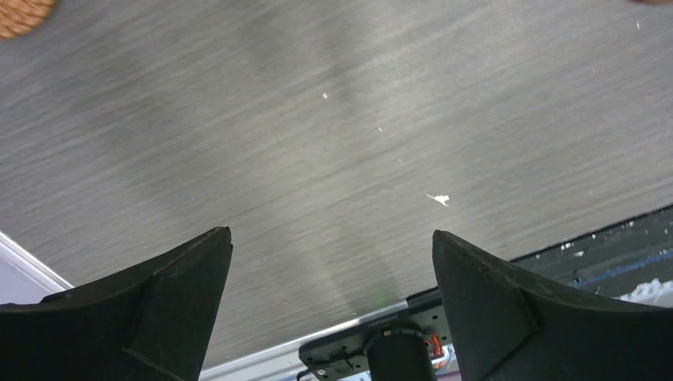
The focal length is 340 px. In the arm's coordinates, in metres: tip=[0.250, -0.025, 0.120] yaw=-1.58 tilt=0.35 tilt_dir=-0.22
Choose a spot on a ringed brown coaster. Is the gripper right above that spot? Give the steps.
Ringed brown coaster: at (21, 21)
Where the gripper would land: (321, 140)
Gap right in the image ≈ -0.163 m
Gap up in the image ≈ 0.078 m
Image right, in the arm's axes = (cos(yaw), sin(yaw)) = (cos(-1.58), sin(-1.58)) = (-0.009, -1.000)
Image up, in the arm's axes = (-sin(yaw), cos(yaw)) = (1.000, -0.009)
Move = gap right * image right + gap up * image up = -0.163 * (-0.009, -1.000) + 0.078 * (1.000, -0.009) = (0.079, 0.162) m
Target = tip + move = (0.250, -0.025) + (0.079, 0.162) = (0.329, 0.137) m
Length of the move = sqrt(0.079^2 + 0.162^2) = 0.180 m
Lined up (within 0.02 m)? 0.180 >= 0.02, so no
